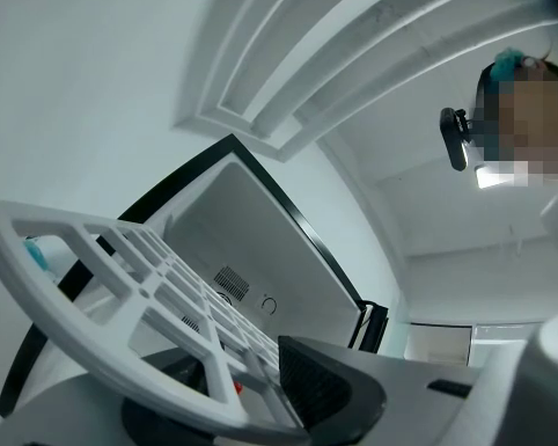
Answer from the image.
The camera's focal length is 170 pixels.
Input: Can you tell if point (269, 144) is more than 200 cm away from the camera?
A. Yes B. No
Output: B. No
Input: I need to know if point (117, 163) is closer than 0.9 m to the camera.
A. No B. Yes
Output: B. Yes
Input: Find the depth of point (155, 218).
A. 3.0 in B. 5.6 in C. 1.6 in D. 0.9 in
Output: B. 5.6 in
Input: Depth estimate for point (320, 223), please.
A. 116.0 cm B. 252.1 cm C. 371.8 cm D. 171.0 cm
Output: A. 116.0 cm
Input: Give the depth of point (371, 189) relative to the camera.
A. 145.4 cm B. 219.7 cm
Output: B. 219.7 cm
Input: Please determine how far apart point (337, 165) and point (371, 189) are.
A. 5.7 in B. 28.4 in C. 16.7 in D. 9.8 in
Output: B. 28.4 in
